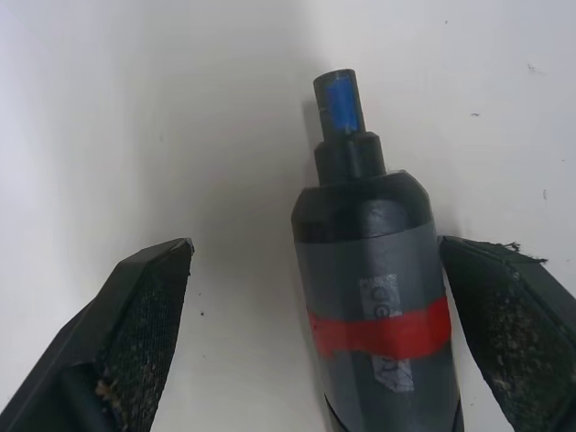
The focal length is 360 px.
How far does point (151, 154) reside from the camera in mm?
106

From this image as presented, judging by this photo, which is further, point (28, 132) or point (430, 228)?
point (28, 132)

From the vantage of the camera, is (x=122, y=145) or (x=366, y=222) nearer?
(x=366, y=222)

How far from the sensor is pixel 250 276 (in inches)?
4.14

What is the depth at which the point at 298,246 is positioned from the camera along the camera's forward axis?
90 millimetres

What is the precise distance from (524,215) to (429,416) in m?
0.061

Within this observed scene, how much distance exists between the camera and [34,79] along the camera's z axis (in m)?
0.106

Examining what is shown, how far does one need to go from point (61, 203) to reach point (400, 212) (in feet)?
0.327

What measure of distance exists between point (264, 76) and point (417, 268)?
66 mm

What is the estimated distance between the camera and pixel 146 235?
10.9 cm

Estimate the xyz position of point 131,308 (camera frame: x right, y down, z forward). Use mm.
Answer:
(-28, 17, 65)

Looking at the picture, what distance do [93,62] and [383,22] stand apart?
8.3cm

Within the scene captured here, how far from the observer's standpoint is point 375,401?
0.269 ft

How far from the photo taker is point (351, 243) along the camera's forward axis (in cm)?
7.9

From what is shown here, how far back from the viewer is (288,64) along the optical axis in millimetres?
100

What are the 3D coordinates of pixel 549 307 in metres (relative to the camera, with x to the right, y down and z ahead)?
(0.044, 0.016, 0.061)

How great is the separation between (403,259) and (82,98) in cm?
10.0

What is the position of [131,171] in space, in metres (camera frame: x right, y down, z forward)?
(-0.047, -0.013, 0.107)

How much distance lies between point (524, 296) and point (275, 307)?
6.2cm

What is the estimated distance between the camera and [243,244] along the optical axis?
0.106 meters
